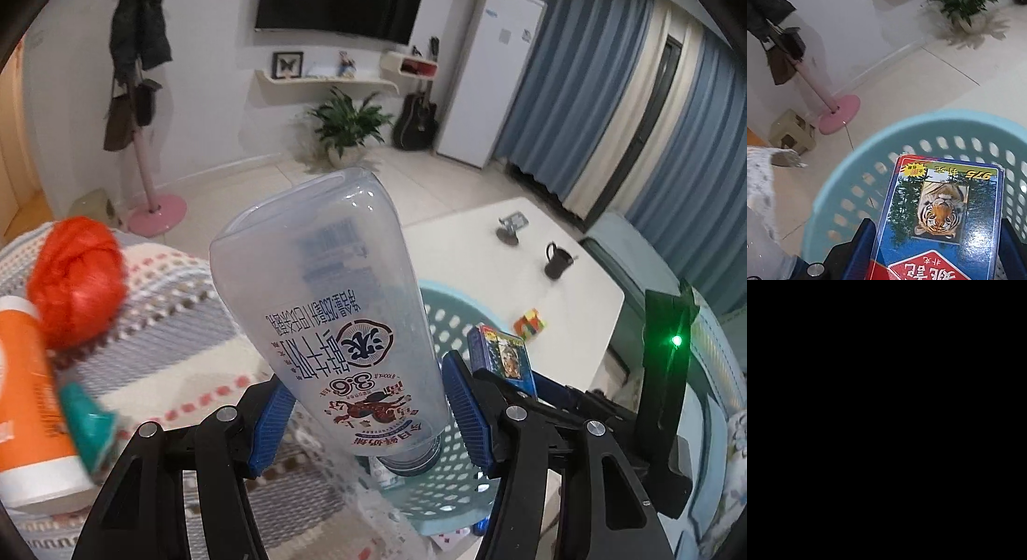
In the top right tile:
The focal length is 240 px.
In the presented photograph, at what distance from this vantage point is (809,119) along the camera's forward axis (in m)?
1.871

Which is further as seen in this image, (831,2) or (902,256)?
(831,2)

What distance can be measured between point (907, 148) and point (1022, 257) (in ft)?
0.698

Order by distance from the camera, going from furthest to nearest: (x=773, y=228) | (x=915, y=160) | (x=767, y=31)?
(x=767, y=31)
(x=773, y=228)
(x=915, y=160)

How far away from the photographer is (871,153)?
275 millimetres

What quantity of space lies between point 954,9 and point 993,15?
53.1cm

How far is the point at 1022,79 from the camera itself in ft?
1.802

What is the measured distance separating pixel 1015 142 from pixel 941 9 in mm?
1792

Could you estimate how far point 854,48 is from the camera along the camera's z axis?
168.1 centimetres

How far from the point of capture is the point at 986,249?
0.286ft

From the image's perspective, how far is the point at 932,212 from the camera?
106mm

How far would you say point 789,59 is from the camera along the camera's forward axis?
132.8 centimetres

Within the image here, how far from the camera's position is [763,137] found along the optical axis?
1856 millimetres

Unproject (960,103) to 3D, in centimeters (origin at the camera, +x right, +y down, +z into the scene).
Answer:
(19.3, -9.9, 59.9)

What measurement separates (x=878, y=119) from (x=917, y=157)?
1.324 metres

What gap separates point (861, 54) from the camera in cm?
172.8

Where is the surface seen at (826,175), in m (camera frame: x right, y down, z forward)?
(-0.373, 0.205, 1.390)

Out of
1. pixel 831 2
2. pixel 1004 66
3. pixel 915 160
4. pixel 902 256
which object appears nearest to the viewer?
pixel 902 256

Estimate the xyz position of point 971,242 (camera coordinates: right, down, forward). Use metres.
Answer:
(0.036, 0.045, 0.091)

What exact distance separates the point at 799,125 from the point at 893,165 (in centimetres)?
146.0

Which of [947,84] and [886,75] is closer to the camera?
[947,84]

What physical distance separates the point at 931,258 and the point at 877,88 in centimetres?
164.7

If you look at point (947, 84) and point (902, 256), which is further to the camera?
point (947, 84)
